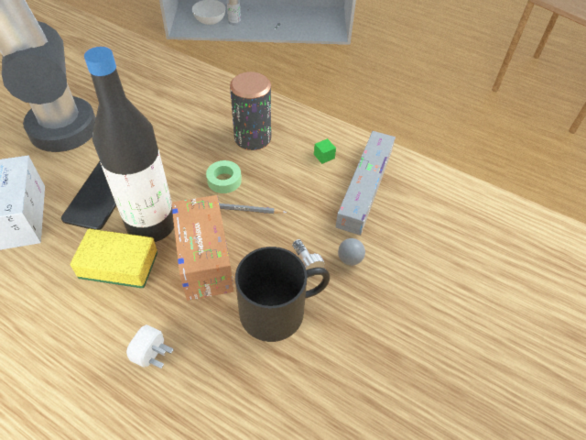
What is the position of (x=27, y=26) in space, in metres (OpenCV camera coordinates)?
(-0.384, -0.279, 0.737)

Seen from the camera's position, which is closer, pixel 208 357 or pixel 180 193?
pixel 208 357

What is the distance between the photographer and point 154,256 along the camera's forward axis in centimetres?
74.6

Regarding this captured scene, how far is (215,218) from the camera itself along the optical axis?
2.345ft

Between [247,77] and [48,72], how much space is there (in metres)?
0.301

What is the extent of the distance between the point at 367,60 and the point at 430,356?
2.038m

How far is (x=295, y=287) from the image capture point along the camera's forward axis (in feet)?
2.315

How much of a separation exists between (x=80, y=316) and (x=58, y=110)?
361 millimetres

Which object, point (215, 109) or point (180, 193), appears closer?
point (180, 193)

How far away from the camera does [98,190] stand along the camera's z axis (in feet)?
2.697

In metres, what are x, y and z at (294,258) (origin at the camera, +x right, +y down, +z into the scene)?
(0.002, 0.049, 0.655)

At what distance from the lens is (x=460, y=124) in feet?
7.210

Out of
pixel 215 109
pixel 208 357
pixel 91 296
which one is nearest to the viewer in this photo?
pixel 208 357

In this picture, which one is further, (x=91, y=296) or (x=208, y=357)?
(x=91, y=296)

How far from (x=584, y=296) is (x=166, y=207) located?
2.024 feet

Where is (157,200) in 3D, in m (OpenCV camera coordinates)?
(-0.189, -0.028, 0.714)

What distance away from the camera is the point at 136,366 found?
2.143 ft

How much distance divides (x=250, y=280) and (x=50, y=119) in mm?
454

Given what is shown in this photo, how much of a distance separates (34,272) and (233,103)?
0.394m

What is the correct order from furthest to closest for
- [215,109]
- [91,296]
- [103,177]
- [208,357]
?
[215,109]
[103,177]
[91,296]
[208,357]

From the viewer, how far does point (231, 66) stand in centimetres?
240.5

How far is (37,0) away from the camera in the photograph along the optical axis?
1182 millimetres

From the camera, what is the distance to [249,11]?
267.9 cm
